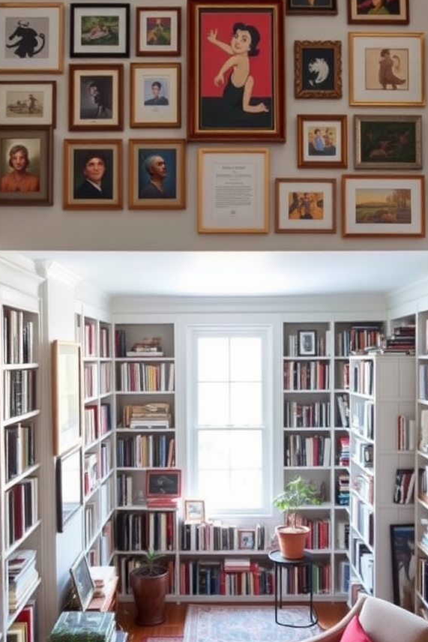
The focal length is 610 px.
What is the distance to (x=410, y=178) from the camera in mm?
2657

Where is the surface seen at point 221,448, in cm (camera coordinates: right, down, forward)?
(6, 107, 497)

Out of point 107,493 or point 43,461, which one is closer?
point 43,461

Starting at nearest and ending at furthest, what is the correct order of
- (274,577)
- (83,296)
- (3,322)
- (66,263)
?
1. (3,322)
2. (66,263)
3. (83,296)
4. (274,577)

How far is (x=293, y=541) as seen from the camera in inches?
168

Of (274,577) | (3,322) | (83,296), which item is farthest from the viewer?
(274,577)

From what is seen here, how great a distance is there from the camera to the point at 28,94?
8.75 feet

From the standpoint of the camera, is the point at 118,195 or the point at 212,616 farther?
the point at 212,616

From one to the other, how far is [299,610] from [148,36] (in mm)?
3970

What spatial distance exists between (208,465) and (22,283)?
8.72 ft

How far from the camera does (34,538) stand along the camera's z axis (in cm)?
292

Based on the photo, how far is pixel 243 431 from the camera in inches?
196

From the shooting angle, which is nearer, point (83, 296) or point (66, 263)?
point (66, 263)

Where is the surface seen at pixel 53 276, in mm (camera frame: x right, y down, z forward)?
(-816, -219, 3144)

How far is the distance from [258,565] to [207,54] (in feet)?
12.2

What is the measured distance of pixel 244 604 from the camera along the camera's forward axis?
4.59m

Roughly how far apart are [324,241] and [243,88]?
2.38 feet

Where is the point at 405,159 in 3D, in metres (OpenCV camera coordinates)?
(0.83, -0.69, 2.67)

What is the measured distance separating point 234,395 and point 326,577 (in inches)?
64.7

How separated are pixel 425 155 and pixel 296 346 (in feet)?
8.00

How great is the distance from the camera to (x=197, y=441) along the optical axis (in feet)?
16.2

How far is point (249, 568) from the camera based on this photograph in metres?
4.66

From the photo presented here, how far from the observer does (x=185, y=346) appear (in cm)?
492
